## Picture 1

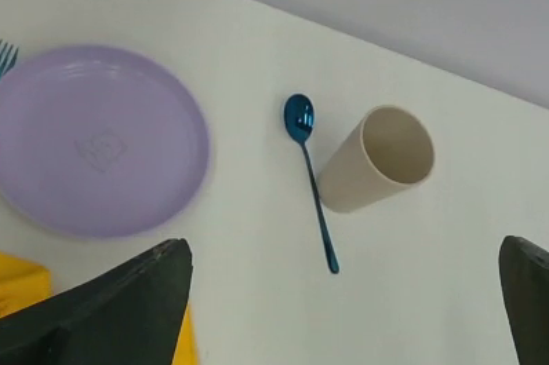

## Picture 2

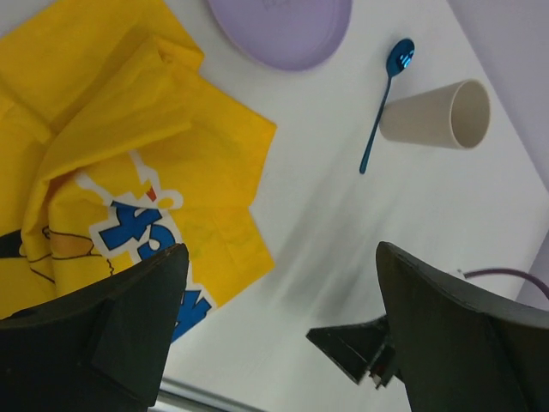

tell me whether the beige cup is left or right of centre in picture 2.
Right.

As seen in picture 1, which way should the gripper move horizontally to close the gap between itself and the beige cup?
Right.

